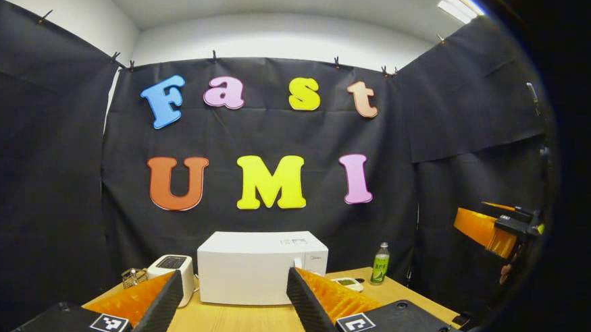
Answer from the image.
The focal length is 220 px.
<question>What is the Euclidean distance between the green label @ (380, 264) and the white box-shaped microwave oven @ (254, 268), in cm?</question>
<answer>48.1 cm</answer>
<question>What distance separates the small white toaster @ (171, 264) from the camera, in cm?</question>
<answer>54.0 cm</answer>
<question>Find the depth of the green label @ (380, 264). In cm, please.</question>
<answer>69.9 cm</answer>
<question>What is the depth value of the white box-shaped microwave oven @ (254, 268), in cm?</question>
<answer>55.2 cm</answer>
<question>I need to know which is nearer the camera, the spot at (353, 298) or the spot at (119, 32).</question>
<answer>the spot at (353, 298)</answer>
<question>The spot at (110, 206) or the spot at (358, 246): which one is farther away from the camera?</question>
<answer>the spot at (358, 246)</answer>
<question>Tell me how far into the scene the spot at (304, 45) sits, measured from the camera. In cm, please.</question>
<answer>135.6 cm</answer>
